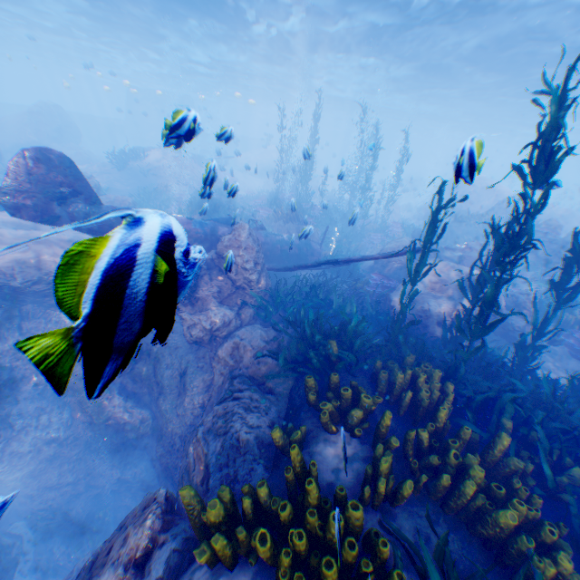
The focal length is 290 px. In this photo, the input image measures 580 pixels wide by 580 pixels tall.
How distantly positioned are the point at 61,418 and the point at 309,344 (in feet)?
28.8

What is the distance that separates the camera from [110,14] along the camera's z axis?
2334cm

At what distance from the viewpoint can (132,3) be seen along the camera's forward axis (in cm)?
2061

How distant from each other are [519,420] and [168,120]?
7.05 meters

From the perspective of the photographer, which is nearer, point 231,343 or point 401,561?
point 401,561

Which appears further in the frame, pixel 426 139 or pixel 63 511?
pixel 426 139

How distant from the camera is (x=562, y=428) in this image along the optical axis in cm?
461

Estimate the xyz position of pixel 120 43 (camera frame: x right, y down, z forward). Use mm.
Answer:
(-17679, -25693, 30172)

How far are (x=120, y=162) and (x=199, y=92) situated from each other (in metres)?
39.0

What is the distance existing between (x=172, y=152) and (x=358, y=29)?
1611cm

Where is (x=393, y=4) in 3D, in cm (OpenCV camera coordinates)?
(564, -1549, 1576)

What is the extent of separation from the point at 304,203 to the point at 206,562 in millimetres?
20385

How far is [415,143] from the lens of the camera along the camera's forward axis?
71312mm

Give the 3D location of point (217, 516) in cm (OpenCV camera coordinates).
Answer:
(-70, 216, 277)

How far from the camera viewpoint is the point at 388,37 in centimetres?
1953

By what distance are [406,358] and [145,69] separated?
51.7m

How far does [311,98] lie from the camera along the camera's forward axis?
1615 inches

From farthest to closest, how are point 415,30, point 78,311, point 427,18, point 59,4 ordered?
point 59,4
point 415,30
point 427,18
point 78,311

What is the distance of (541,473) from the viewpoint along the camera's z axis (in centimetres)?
426

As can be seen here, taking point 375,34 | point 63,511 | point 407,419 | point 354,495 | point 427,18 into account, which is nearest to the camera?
point 354,495

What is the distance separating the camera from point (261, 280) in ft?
29.3

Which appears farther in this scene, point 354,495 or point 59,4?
point 59,4

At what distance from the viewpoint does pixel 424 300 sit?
8359mm
